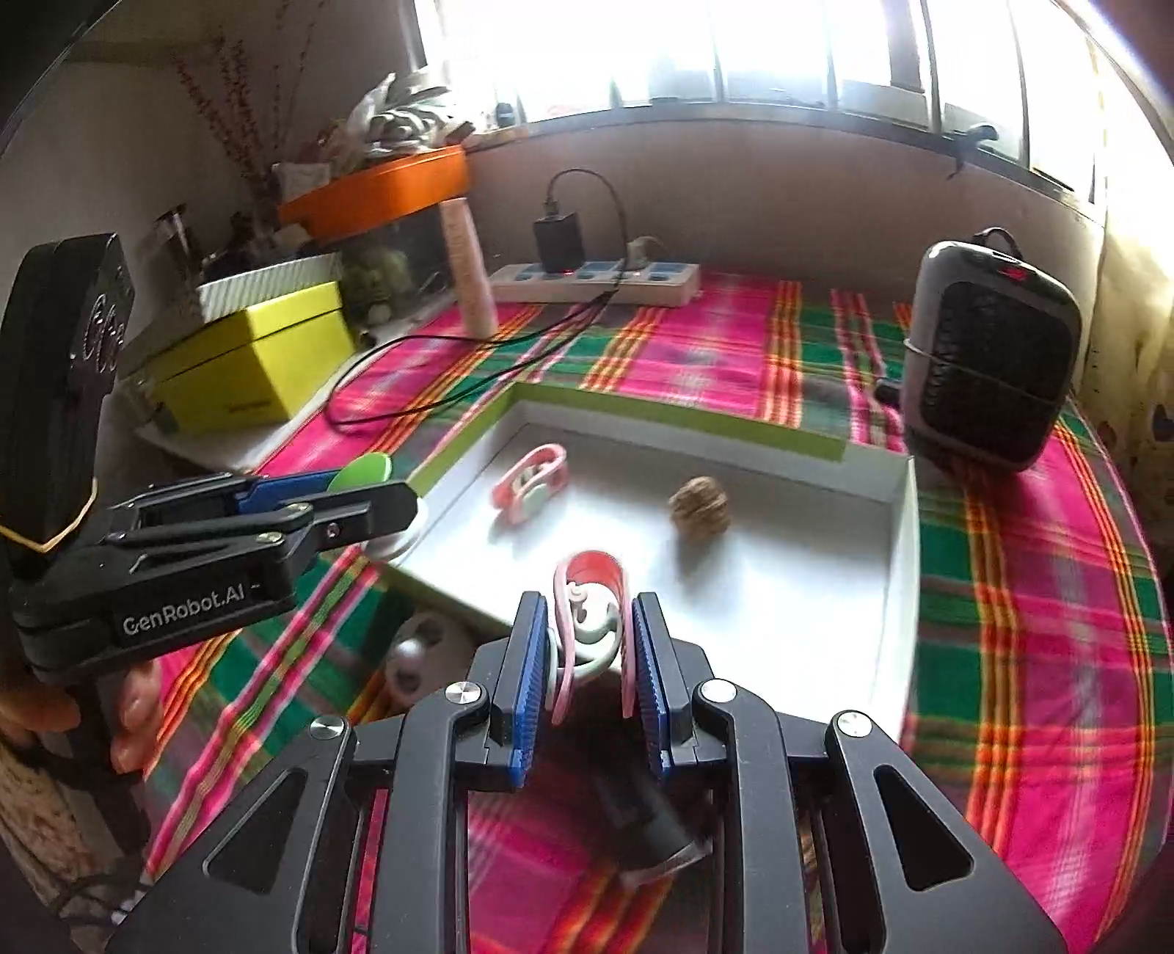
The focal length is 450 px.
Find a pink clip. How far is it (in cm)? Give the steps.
Location: (540, 475)
Edges: (502, 510), (565, 452)
Span in the image = √((565 - 502)² + (510 - 452)²) = 86 px
True span ≈ 4.7 cm
Distance = focal length · true span / span in the image = 450 · 4.7 / 86 = 24.6 cm
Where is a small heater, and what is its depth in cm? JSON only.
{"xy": [952, 402], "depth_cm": 20.1}
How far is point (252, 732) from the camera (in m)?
0.166
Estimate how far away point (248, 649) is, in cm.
20.4
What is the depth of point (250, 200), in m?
0.515
